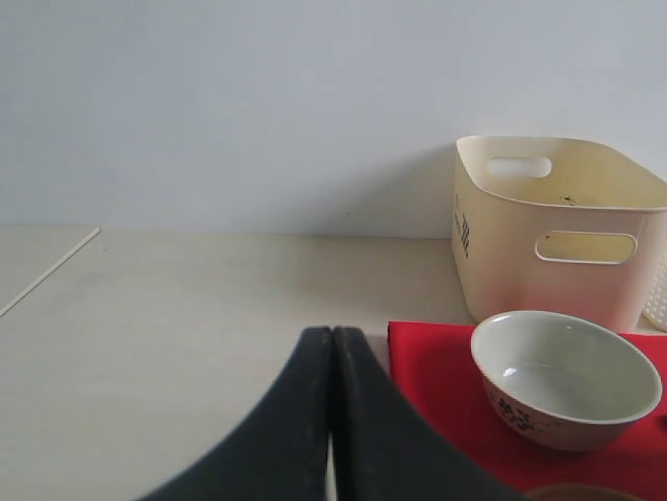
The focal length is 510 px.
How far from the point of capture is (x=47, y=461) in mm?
369

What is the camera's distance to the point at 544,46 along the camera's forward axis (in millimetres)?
593

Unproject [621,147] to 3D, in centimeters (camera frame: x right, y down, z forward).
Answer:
(36.1, -9.9, 64.4)

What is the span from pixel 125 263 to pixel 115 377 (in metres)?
0.22

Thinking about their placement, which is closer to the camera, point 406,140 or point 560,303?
point 560,303

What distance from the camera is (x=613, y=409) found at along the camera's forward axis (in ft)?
1.23

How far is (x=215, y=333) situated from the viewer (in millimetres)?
503

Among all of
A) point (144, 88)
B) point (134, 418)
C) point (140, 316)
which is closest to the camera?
point (134, 418)

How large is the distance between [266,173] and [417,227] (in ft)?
0.71

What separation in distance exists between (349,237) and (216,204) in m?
0.19

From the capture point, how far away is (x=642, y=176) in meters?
0.54

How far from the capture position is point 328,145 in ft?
2.17

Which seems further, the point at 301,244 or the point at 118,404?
the point at 301,244

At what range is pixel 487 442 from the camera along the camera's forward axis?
0.37 metres

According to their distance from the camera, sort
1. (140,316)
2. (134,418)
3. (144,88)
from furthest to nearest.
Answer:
(144,88) > (140,316) > (134,418)

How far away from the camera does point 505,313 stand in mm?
440

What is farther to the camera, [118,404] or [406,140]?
[406,140]

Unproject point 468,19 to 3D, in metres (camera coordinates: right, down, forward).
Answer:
(0.155, -0.235, 0.586)

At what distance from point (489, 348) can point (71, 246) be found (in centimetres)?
53.8

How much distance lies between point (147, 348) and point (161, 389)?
0.06 m

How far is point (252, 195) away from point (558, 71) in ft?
1.33

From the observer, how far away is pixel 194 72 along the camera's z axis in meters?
0.63

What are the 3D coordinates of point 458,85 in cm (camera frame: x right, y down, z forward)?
(15.2, -17.1, 61.9)
